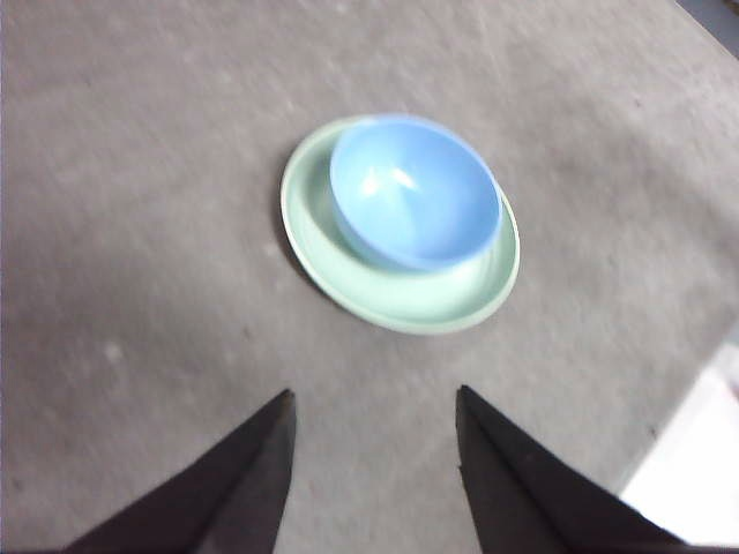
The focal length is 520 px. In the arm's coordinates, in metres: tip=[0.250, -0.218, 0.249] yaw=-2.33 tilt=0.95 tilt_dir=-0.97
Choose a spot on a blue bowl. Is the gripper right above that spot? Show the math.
Blue bowl: pixel (413, 195)
Going straight down, the gripper lands at: (274, 529)
Gap right in the image ≈ 0.091 m
Gap up in the image ≈ 0.259 m
Image right, in the arm's axes = (cos(yaw), sin(yaw)) = (cos(-2.33), sin(-2.33)) = (-0.688, -0.725)
Image up, in the arm's axes = (-sin(yaw), cos(yaw)) = (0.725, -0.688)
Move = gap right × image right + gap up × image up = 0.091 × (-0.688, -0.725) + 0.259 × (0.725, -0.688) = (0.125, -0.244) m
Goal = tip + move = (0.250, -0.218) + (0.125, -0.244) = (0.375, -0.462) m
Distance to move = √(0.125² + (-0.244)²) = 0.274 m
Lined up (within 0.02 m)? 0.274 ≥ 0.02, so no
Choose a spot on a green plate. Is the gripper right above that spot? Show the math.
Green plate: pixel (447, 300)
Going straight down, the gripper lands at: (274, 529)
Gap right in the image ≈ 0.120 m
Gap up in the image ≈ 0.167 m
Image right, in the arm's axes = (cos(yaw), sin(yaw)) = (cos(-2.33), sin(-2.33)) = (-0.688, -0.725)
Image up, in the arm's axes = (-sin(yaw), cos(yaw)) = (0.725, -0.688)
Move = gap right × image right + gap up × image up = 0.120 × (-0.688, -0.725) + 0.167 × (0.725, -0.688) = (0.039, -0.202) m
Goal = tip + move = (0.250, -0.218) + (0.039, -0.202) = (0.289, -0.420) m
Distance to move = √(0.039² + (-0.202)²) = 0.206 m
Lined up (within 0.02 m)? 0.206 ≥ 0.02, so no
